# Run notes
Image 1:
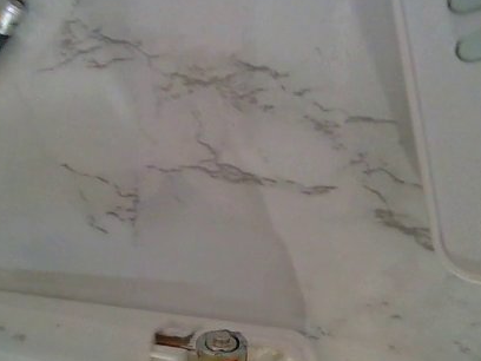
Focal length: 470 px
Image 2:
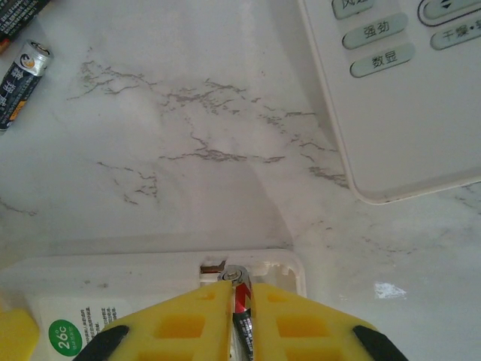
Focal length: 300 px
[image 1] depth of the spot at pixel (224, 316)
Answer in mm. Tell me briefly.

111 millimetres.

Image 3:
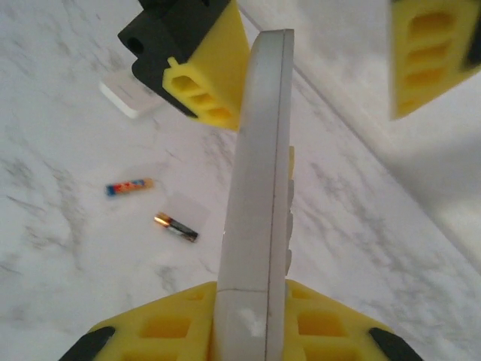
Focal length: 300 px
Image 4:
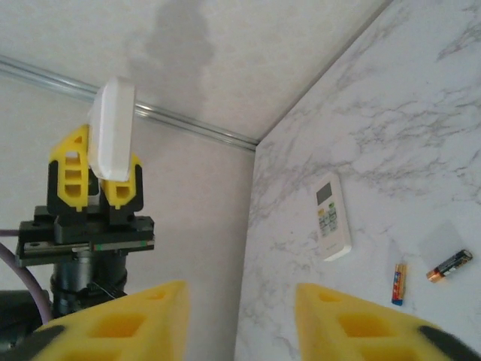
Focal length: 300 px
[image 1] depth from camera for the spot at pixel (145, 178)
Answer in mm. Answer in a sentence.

I'd say 119 millimetres.

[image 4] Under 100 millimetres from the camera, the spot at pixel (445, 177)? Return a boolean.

False

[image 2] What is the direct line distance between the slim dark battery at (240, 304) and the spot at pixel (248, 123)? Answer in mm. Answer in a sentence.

I get 62 millimetres.

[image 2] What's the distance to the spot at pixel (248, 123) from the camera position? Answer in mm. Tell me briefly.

106 millimetres.

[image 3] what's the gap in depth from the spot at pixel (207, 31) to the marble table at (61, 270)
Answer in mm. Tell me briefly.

Something like 104 millimetres.

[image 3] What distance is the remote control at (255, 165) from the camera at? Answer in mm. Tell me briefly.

Roughly 76 millimetres.

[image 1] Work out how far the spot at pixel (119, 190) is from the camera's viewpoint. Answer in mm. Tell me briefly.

122 millimetres or so.

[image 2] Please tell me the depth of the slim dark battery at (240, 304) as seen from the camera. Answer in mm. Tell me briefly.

Depth: 95 millimetres.

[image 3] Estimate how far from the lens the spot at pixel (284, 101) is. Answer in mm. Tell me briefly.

Looks like 85 millimetres.

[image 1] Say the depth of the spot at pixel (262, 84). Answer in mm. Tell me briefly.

Close to 108 millimetres.

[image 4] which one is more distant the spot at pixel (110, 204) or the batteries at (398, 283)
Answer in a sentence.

It would be the batteries at (398, 283).

